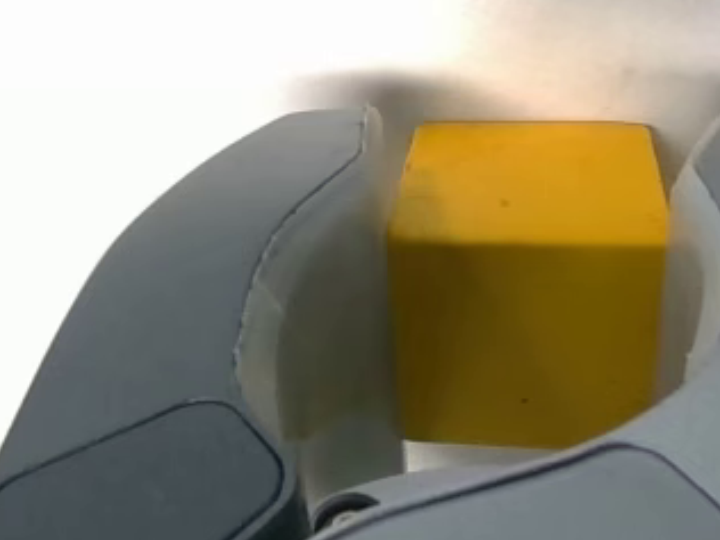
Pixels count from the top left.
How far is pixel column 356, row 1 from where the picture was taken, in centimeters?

14.8 cm

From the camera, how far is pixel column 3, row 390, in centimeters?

21.7 cm

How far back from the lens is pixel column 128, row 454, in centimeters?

7.5 cm

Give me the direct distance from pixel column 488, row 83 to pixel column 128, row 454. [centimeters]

9.9 cm

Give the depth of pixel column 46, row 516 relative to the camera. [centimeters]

7.2 cm

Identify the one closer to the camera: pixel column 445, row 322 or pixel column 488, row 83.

pixel column 445, row 322

